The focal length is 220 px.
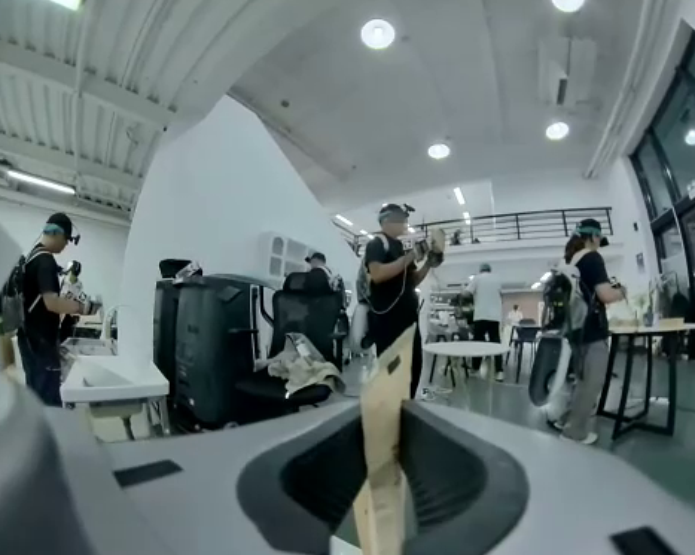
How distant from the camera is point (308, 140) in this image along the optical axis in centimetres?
631.8

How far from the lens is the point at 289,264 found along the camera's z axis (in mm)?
3254

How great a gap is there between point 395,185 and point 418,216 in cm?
153.0

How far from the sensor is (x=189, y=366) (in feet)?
4.135

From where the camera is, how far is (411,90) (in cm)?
413.7

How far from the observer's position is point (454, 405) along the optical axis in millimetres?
1700

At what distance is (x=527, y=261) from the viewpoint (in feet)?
14.989

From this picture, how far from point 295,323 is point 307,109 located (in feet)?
19.374

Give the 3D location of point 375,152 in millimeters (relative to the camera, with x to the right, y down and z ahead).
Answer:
(744, -3781, 6293)

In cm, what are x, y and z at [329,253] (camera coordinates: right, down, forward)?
(-34.1, -45.0, 427.8)

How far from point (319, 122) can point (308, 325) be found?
6.118 m

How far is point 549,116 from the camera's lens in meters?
3.323

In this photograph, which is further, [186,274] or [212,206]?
[212,206]

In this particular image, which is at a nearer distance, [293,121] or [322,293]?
[322,293]

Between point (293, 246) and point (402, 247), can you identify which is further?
point (293, 246)

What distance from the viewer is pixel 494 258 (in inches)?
197.93

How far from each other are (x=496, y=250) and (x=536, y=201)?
1.885 metres

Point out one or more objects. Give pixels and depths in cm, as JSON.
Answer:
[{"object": "paper-wrapped toothbrush", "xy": [387, 466], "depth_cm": 9.2}]
